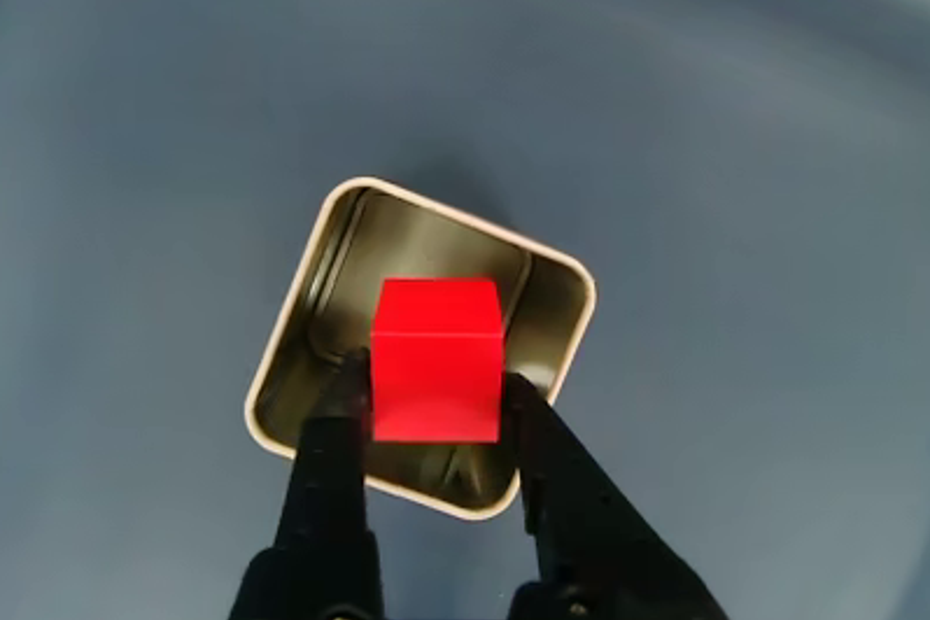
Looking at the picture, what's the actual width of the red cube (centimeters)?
3

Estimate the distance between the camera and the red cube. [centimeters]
14

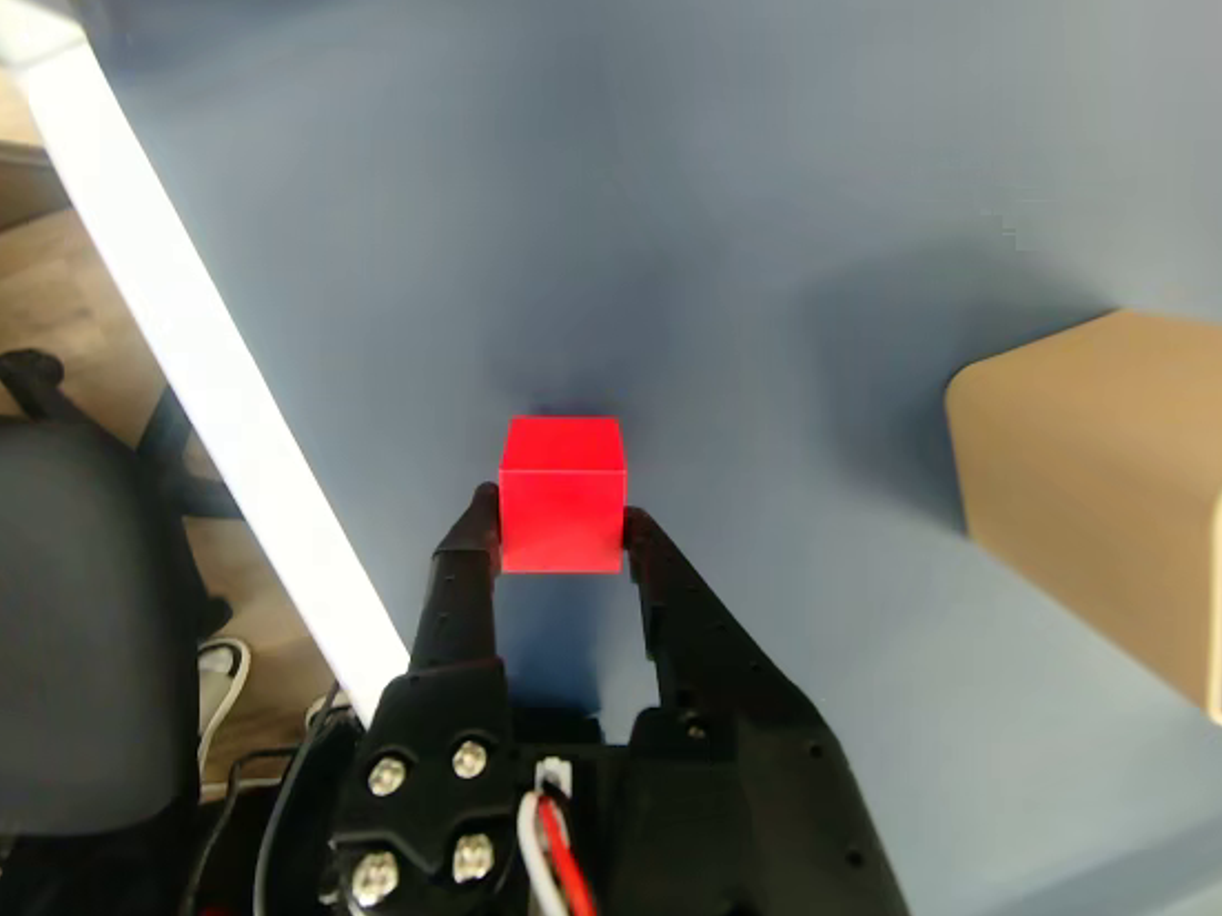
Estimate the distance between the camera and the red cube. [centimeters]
14

